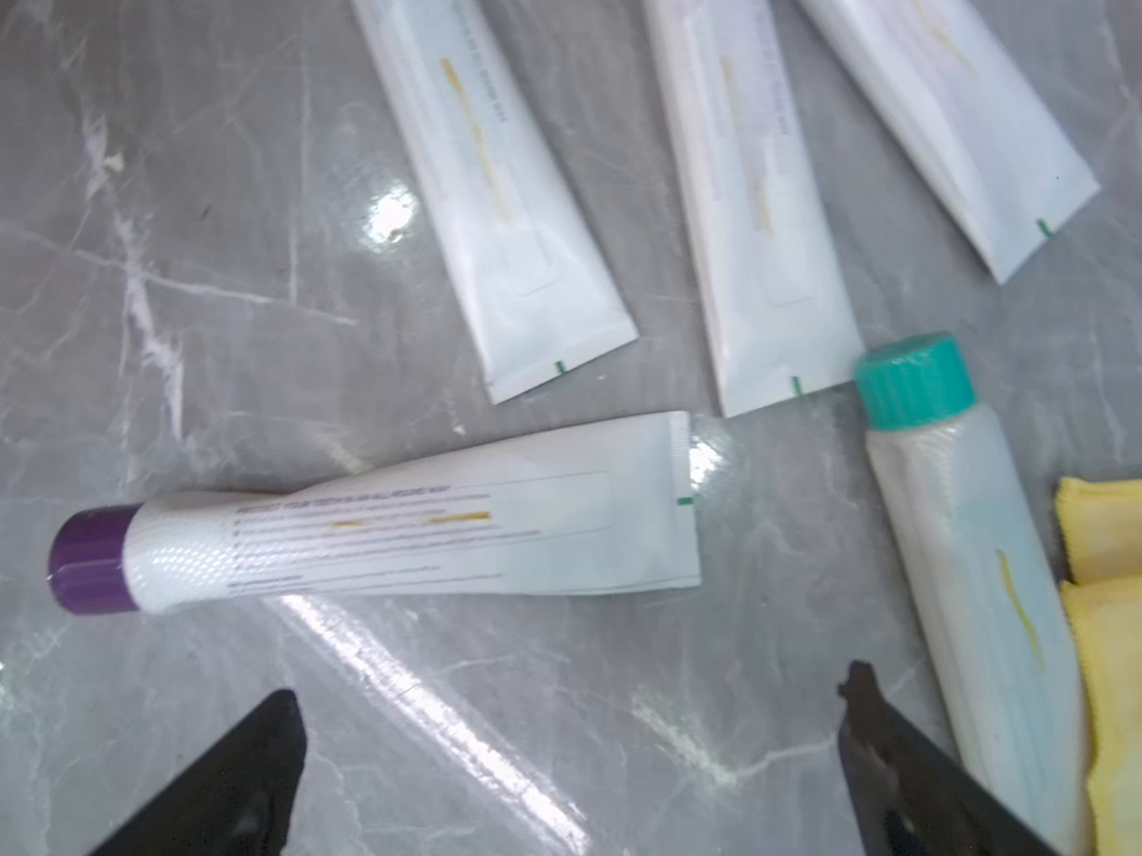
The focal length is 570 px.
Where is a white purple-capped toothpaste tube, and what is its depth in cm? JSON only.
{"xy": [394, 525], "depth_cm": 16.4}
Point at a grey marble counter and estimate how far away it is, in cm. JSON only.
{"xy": [3, 256], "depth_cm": 18.0}
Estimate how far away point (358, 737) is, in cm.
17.2
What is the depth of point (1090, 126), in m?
0.192
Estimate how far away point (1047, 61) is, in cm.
19.3
